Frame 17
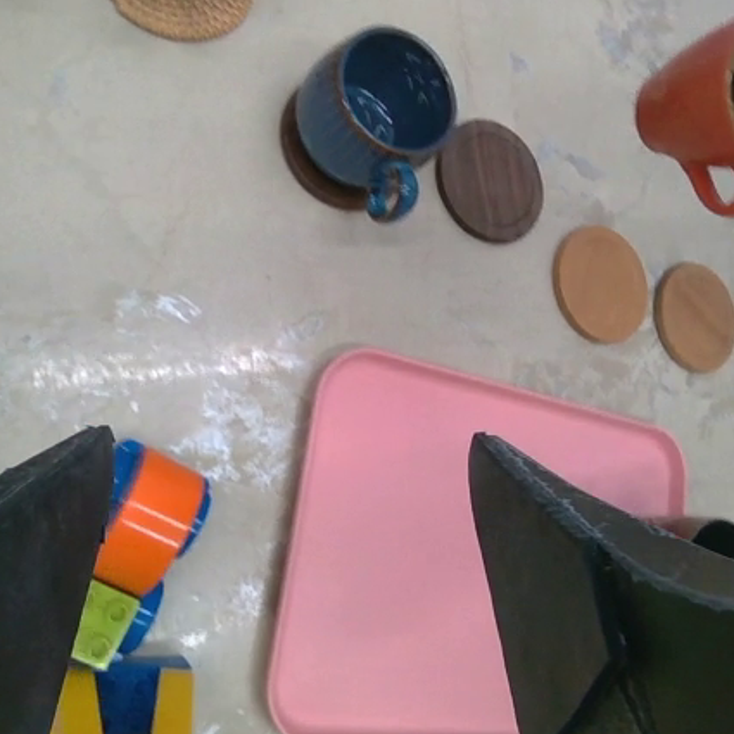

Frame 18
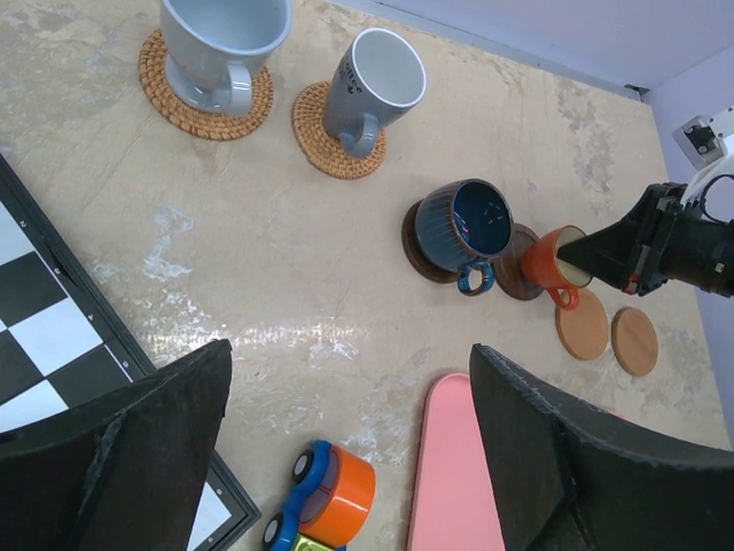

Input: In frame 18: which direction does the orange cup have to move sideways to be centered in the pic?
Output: left
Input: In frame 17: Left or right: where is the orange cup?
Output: left
